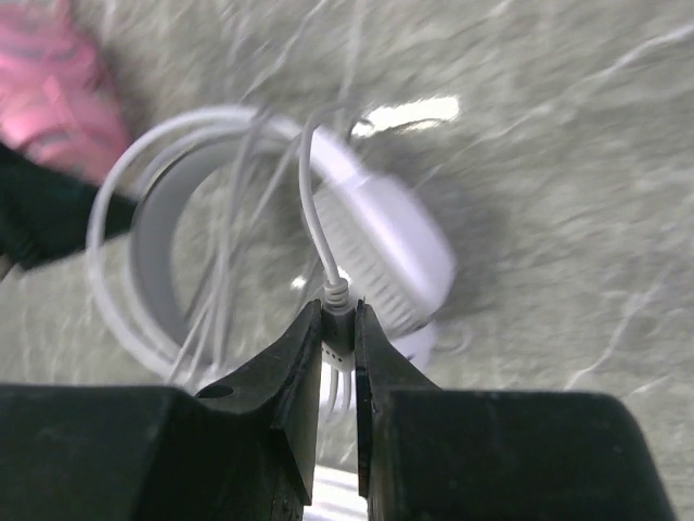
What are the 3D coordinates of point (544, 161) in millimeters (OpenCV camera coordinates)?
(119, -61, 266)

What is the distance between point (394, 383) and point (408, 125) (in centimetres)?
24.8

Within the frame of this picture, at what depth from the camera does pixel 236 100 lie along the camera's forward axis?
352mm

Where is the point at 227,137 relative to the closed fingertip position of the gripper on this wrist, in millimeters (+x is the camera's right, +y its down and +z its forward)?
(-71, -90, 103)

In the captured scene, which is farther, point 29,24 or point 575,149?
point 29,24

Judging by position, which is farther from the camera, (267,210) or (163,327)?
(267,210)

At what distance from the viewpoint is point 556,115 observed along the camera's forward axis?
10.13 inches

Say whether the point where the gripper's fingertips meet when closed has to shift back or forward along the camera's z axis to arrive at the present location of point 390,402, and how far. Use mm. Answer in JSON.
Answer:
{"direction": "back", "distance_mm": 115}

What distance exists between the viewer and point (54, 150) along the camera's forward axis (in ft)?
1.129

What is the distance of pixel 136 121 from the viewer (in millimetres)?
406

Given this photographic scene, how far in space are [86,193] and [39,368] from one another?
0.493 metres

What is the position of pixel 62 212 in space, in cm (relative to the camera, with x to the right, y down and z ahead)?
(-17.7, -2.8, 25.5)

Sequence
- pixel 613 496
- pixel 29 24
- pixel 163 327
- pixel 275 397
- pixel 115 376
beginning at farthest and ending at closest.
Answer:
pixel 115 376 → pixel 29 24 → pixel 163 327 → pixel 275 397 → pixel 613 496

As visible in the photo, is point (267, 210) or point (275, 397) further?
point (267, 210)

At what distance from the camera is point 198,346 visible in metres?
0.274

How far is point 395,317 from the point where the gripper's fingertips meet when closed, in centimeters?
8.7

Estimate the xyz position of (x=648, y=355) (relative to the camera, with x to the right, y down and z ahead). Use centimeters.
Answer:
(18.7, 6.2, 26.8)

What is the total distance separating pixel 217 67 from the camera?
0.352m

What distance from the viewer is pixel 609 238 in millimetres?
262

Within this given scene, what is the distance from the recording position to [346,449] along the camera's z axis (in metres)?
0.396

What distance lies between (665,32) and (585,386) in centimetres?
21.9

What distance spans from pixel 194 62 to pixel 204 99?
0.101 ft

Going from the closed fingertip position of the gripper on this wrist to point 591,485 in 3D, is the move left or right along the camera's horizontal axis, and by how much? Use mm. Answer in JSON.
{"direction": "right", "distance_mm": 22}

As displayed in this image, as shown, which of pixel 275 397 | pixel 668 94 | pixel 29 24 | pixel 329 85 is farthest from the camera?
pixel 29 24

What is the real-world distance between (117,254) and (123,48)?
0.210m

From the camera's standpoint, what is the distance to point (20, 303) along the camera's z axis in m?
0.586

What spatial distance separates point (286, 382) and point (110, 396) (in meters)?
0.049
